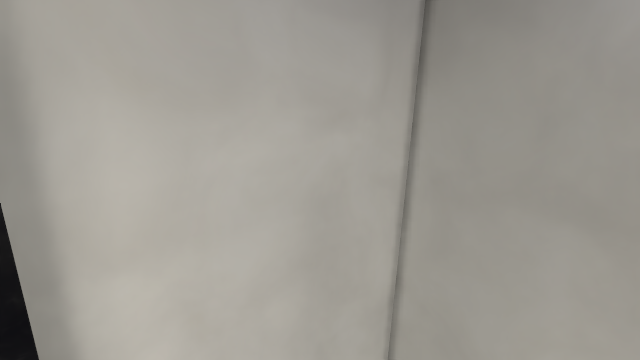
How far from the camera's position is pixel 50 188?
72.6 cm

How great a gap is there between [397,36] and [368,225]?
0.56 m

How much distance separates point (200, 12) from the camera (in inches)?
31.76

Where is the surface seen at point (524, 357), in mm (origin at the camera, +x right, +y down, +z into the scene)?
(571, 496, 1193)

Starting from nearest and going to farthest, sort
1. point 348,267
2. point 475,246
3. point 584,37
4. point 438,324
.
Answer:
point 584,37
point 475,246
point 348,267
point 438,324

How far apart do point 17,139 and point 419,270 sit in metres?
1.16

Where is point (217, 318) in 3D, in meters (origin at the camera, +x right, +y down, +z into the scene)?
(-0.250, 0.338, 1.042)

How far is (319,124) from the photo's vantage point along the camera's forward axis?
1.08 m

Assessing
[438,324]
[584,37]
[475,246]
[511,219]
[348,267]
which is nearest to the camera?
[584,37]

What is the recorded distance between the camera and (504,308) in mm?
1210

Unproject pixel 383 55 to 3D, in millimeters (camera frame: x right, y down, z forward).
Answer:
(172, -338, 1159)

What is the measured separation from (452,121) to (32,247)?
3.398 ft

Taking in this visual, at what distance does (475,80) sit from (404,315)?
84.9 cm

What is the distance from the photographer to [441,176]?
1284 millimetres

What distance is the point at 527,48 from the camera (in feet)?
3.35

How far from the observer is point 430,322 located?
143.6 cm

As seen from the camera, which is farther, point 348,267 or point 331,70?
point 348,267

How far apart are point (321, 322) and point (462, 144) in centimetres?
67.7

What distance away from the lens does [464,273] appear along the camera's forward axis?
1.29 metres

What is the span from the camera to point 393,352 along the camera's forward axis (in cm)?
160.9

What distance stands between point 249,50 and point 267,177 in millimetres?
294

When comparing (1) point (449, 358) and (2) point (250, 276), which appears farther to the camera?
(1) point (449, 358)

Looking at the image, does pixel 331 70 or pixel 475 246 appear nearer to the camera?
pixel 331 70
